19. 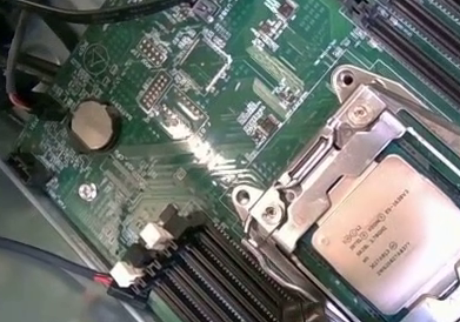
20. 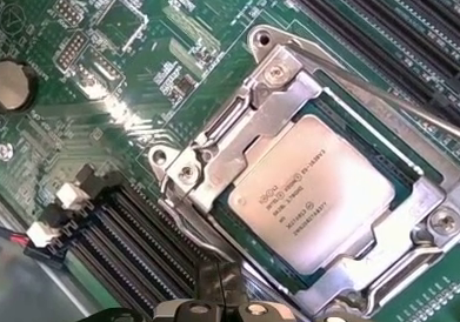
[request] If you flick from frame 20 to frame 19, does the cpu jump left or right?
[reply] right
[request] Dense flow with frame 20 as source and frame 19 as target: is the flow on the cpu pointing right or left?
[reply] right
